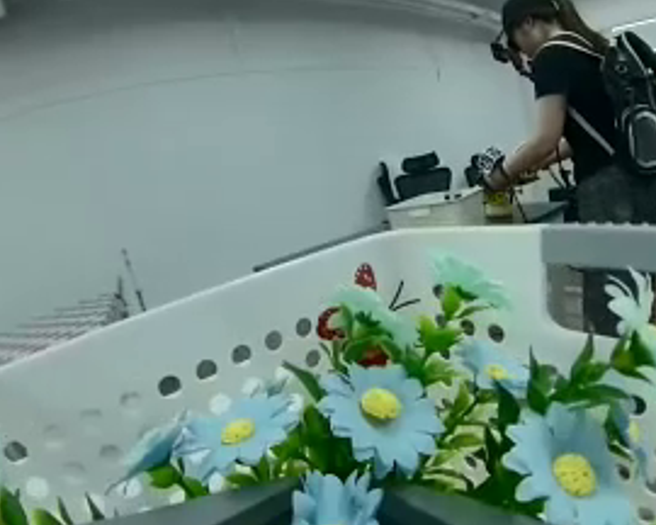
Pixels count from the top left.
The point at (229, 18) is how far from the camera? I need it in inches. Roughly 110.7 in
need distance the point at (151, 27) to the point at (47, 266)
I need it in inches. Roughly 78.6 in
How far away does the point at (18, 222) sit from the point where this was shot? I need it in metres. Roughly 2.195 m
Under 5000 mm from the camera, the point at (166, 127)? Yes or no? Yes
